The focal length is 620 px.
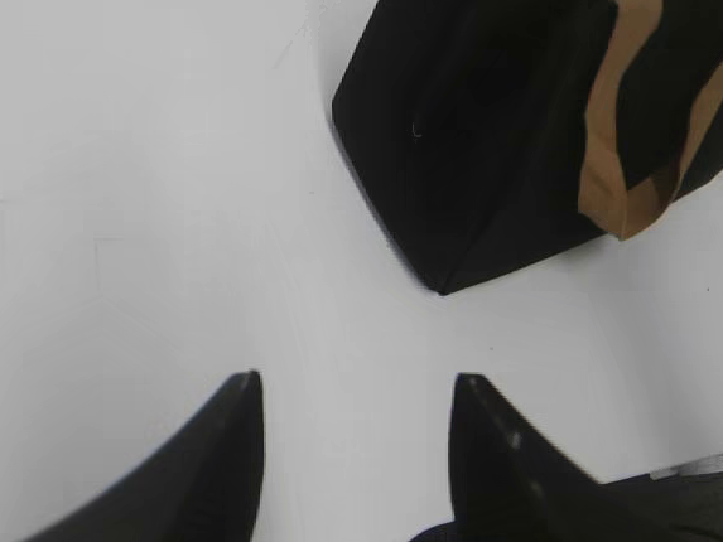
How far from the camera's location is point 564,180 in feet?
0.990

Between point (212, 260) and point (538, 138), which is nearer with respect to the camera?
point (538, 138)

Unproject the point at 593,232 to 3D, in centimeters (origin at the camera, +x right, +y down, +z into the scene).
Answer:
(14.3, -2.4, 38.7)

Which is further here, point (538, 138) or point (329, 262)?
point (329, 262)

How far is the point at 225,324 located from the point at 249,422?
0.263 m

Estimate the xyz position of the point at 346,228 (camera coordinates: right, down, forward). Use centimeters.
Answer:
(-1.0, -2.7, 39.5)

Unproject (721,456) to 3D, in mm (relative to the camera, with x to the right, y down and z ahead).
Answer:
(210, 108, 373)

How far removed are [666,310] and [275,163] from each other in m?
0.270

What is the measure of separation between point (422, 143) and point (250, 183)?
0.132 m

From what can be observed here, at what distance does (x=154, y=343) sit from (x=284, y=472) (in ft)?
0.333

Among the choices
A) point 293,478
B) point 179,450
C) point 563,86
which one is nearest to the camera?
point 179,450

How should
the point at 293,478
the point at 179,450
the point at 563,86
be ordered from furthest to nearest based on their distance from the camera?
the point at 293,478 > the point at 563,86 > the point at 179,450

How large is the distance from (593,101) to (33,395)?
0.308 m

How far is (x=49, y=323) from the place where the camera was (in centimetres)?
34.5

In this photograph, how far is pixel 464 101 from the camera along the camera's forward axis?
0.273 meters

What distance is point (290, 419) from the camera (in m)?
0.344

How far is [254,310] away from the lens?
363mm

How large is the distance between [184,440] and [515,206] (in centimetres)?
23.8

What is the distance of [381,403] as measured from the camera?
1.166 ft

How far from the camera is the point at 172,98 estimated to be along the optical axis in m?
0.411

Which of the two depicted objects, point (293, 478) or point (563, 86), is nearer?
point (563, 86)

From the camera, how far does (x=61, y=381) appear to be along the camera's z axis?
333mm

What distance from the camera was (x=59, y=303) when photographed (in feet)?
1.148
